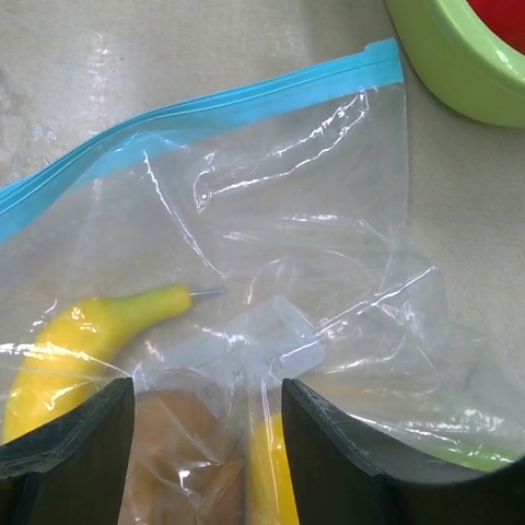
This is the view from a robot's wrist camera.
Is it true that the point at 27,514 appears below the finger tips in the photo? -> yes
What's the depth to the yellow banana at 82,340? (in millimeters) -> 208 millimetres
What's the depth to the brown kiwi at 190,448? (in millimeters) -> 190 millimetres
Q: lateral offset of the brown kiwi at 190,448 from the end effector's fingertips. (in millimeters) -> 7 millimetres to the left
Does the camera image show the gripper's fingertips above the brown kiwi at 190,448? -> yes
